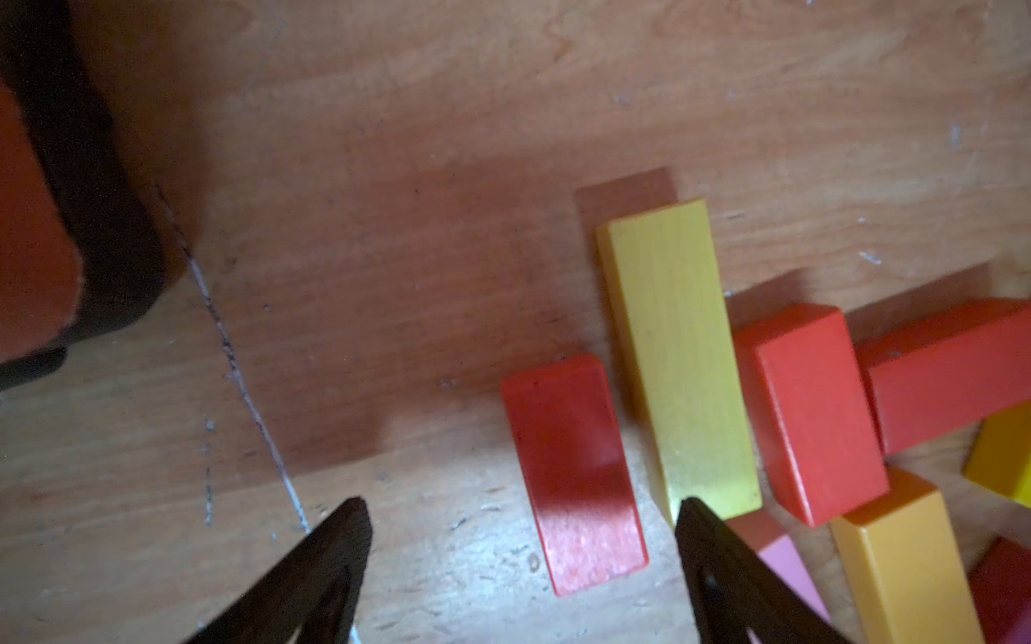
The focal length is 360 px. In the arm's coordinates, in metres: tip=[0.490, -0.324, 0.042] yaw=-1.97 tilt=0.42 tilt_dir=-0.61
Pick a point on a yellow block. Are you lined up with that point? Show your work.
Yellow block: pixel (656, 247)
Where the gripper would land: (515, 477)
Error right in the image: about 0.037 m
Error up in the image: about 0.067 m
Image right, in the arm's axes = (cos(yaw), sin(yaw)) = (cos(-1.97), sin(-1.97)) = (-0.389, -0.921)
Image up, in the arm's axes = (-sin(yaw), cos(yaw)) = (0.921, -0.389)
Move = error right * image right + error up * image up = 0.037 * (-0.389, -0.921) + 0.067 * (0.921, -0.389) = (0.047, -0.060) m
Goal = tip + move = (0.490, -0.324) + (0.047, -0.060) = (0.537, -0.384) m
Distance to move = sqrt(0.047^2 + (-0.060)^2) = 0.076 m
Lined up (within 0.02 m)? 0.076 >= 0.02, so no
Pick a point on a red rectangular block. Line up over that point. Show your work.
Red rectangular block: pixel (946, 370)
Where the gripper would land: (515, 477)
Error right in the image: about 0.126 m
Error up in the image: about 0.033 m
Image right, in the arm's axes = (cos(yaw), sin(yaw)) = (cos(-1.97), sin(-1.97)) = (-0.389, -0.921)
Image up, in the arm's axes = (-sin(yaw), cos(yaw)) = (0.921, -0.389)
Move = error right * image right + error up * image up = 0.126 * (-0.389, -0.921) + 0.033 * (0.921, -0.389) = (-0.019, -0.129) m
Goal = tip + move = (0.490, -0.324) + (-0.019, -0.129) = (0.471, -0.453) m
Distance to move = sqrt((-0.019)^2 + (-0.129)^2) = 0.130 m
Lined up before the move (within 0.02 m)? 0.130 >= 0.02, so no
